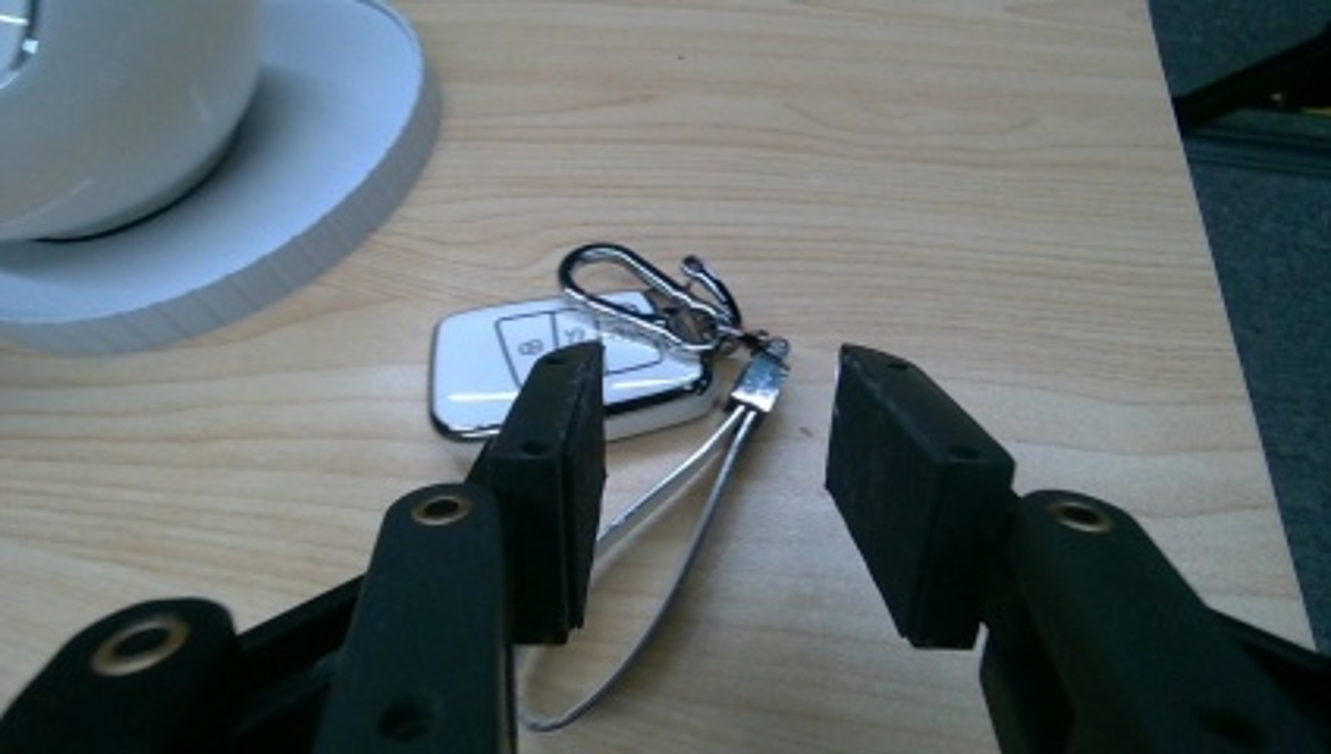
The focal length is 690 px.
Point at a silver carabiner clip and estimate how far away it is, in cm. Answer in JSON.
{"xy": [695, 322], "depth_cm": 16.0}
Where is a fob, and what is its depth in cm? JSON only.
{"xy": [491, 340], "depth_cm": 16.3}
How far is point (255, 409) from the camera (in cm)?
17.9
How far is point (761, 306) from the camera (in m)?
0.182
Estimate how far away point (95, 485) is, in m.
0.171
